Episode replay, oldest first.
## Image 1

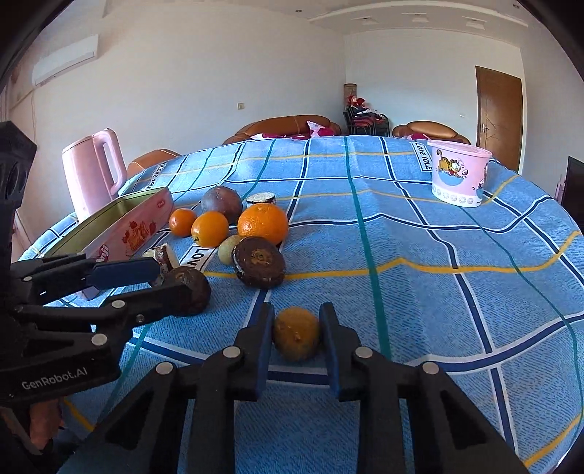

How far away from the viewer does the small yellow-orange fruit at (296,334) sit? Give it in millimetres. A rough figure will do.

around 100 millimetres

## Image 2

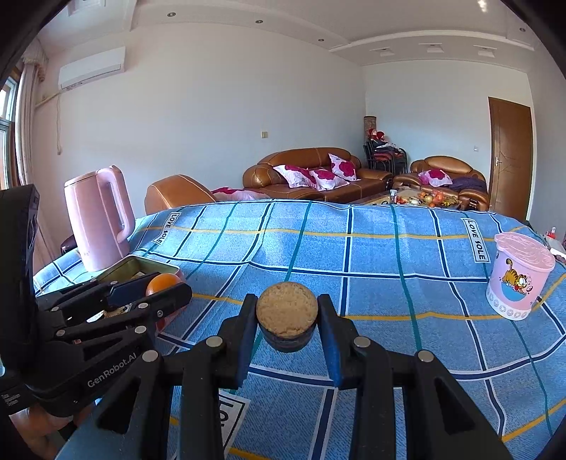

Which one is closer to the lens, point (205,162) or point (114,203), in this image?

point (114,203)

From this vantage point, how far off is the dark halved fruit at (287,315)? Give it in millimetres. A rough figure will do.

around 103 millimetres

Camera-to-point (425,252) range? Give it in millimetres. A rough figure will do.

around 283 millimetres

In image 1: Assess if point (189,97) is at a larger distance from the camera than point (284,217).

yes

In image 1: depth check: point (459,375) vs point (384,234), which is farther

point (384,234)

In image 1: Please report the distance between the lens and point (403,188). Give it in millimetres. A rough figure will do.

around 302 millimetres

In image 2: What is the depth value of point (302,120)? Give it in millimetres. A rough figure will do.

around 2862 millimetres

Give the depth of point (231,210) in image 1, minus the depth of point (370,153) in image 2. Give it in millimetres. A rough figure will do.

-3278 millimetres

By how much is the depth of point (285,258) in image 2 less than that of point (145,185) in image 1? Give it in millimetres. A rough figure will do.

150 millimetres

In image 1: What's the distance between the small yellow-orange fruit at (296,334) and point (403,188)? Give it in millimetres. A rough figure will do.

around 293 millimetres

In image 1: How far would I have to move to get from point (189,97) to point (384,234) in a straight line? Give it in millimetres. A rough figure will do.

around 2722 millimetres

